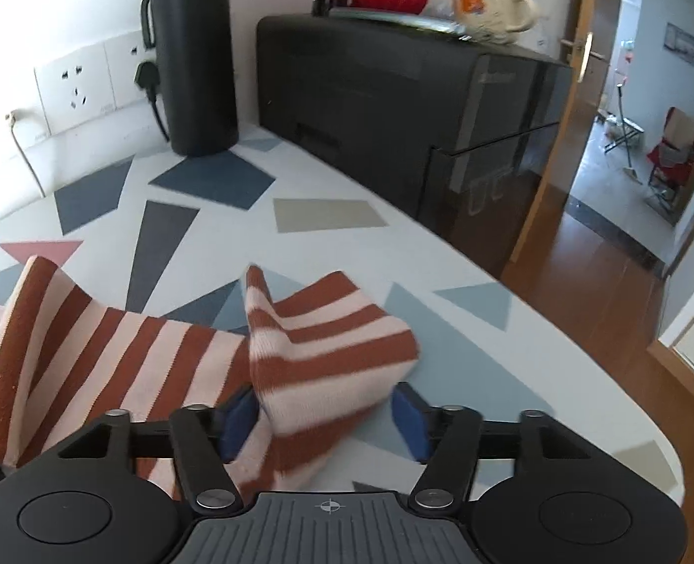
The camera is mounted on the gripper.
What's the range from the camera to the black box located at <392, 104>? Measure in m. 0.292 meters
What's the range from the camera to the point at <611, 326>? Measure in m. 1.258 meters
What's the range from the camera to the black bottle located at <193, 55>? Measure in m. 0.298 meters
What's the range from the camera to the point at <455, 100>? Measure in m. 0.248 meters
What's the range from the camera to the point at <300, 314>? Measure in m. 0.208 meters
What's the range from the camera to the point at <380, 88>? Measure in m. 0.292 meters
